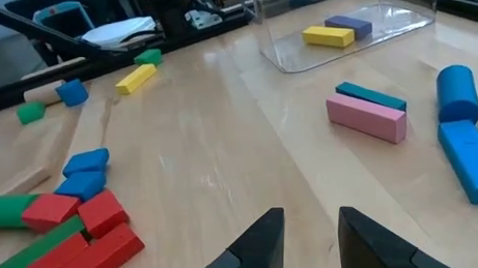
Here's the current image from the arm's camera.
[request] Give an estimate of the overall length of the pink bar. [centimetres] Number only.
[reply] 7.6
[request] Is the pink bar's width bigger than 4 centimeters? Reply YES or NO.
[reply] NO.
